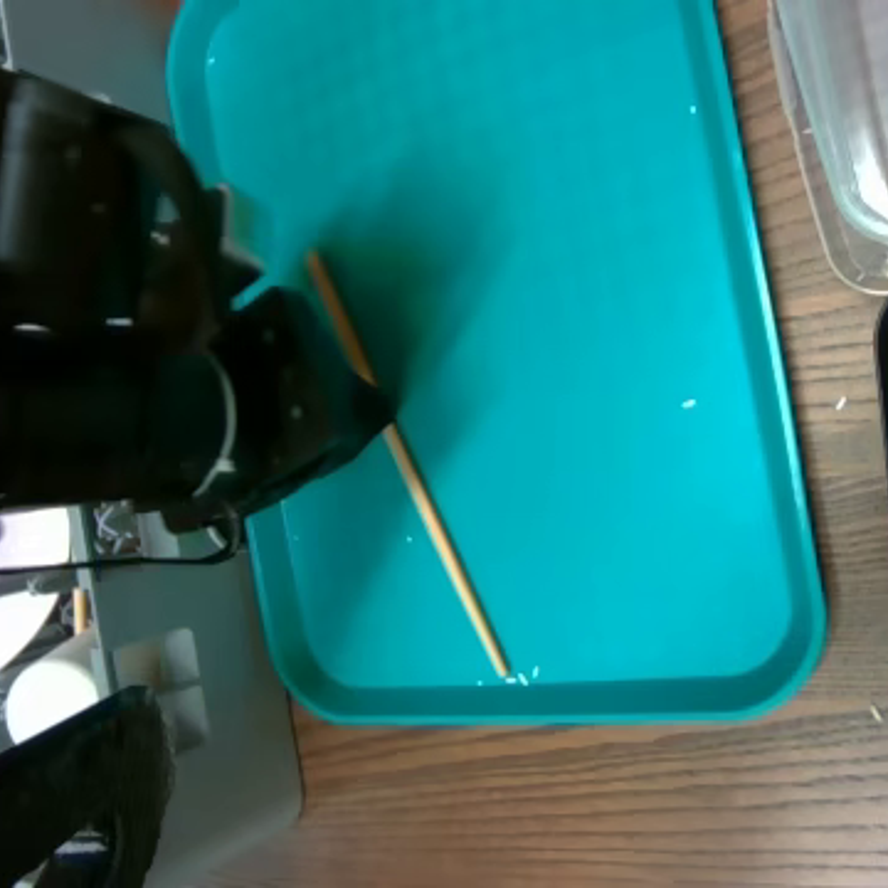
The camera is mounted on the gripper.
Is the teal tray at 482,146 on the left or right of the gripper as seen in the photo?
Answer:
Left
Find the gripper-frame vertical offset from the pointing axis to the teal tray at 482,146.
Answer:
Up 4.1 cm
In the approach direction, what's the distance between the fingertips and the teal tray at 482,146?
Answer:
32.2 cm
